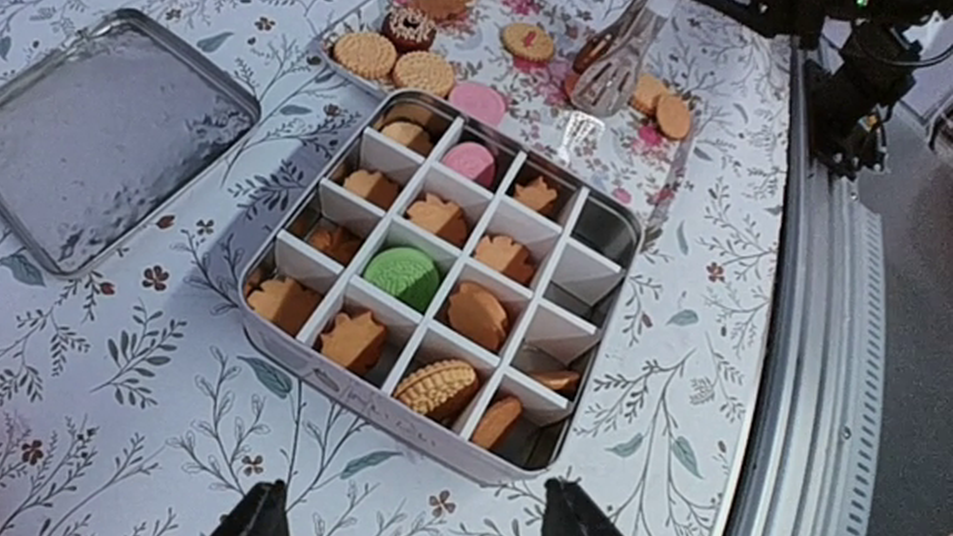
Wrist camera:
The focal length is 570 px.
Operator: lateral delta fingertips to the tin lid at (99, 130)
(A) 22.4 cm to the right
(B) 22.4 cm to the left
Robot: (B)
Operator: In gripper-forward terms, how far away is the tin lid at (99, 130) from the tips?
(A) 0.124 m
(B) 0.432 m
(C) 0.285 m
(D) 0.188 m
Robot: (C)
